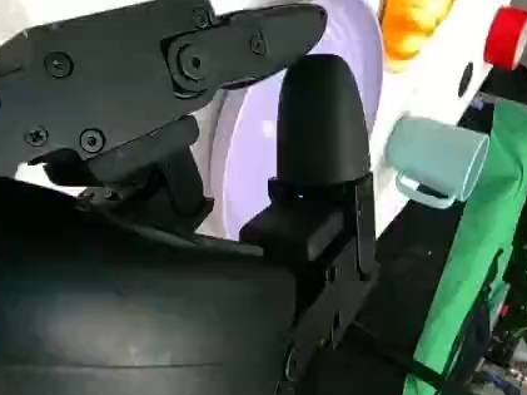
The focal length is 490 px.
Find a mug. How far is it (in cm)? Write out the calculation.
Position in the image: (437, 154)
Opposite edges: (387, 150), (478, 176)
Apparent size = sqrt((478 - 387)**2 + (176 - 150)**2) = 95 px
True size ~ 10.7 cm
Distance from the camera = focal length * true size / apparent size = 490 * 10.7 / 95 = 55.2 cm
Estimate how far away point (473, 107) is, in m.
1.124
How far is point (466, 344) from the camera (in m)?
1.133
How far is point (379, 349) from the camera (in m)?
0.782
